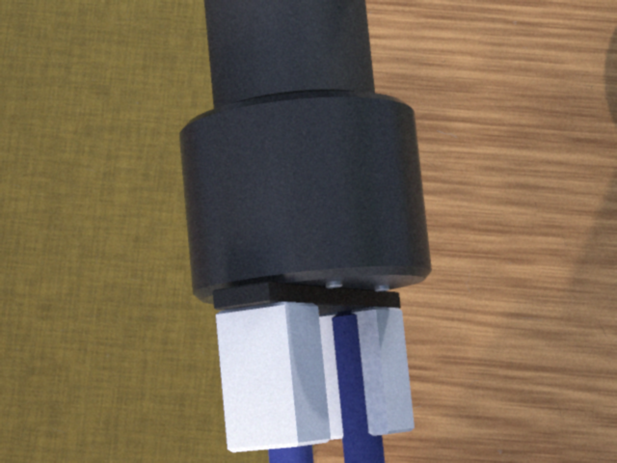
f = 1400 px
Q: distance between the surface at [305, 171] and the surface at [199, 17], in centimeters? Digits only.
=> 122.5
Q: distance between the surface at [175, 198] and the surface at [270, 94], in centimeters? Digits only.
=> 112.6
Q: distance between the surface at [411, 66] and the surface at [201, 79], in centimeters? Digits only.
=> 84.5
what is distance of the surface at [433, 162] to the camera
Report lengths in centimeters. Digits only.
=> 75.0
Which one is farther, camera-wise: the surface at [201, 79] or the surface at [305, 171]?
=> surface at [201, 79]
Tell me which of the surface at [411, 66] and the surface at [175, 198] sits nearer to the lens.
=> surface at [411, 66]
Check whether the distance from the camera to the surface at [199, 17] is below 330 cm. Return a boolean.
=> true
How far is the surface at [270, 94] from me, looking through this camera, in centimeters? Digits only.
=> 42.9
